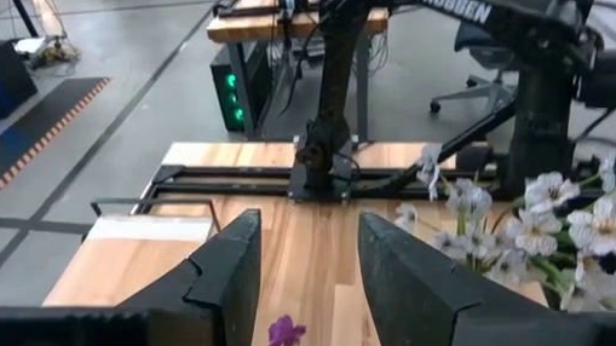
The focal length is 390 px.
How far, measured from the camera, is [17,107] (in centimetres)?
299.7

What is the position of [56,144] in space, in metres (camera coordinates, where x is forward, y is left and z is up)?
(2.570, 1.743, 0.196)

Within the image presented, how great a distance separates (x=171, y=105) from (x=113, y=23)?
2.269 metres

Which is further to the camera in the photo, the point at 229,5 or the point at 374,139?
the point at 374,139

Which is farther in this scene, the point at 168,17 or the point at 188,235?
the point at 168,17

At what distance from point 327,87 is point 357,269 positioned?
31.3 centimetres

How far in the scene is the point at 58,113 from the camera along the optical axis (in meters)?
2.879

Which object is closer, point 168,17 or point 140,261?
point 140,261

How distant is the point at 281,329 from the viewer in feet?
1.139

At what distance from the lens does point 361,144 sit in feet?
3.083

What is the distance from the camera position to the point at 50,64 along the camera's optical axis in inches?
141.61

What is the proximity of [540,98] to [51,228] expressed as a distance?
226.2 cm

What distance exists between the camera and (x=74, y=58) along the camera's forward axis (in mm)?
3623

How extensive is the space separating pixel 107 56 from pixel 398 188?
3.746m

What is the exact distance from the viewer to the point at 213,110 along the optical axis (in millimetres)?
2719

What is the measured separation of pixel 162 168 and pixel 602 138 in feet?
7.717

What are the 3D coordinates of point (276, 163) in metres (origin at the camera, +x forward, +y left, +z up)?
(0.905, 0.074, 0.021)

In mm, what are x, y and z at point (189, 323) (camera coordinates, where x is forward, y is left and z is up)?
(50, 15, -19)

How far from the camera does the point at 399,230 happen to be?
0.095 meters

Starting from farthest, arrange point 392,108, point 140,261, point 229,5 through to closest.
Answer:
1. point 392,108
2. point 229,5
3. point 140,261

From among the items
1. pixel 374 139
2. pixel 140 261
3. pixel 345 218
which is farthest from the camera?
pixel 374 139

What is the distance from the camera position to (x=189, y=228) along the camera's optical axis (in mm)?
581

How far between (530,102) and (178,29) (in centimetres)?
410.4
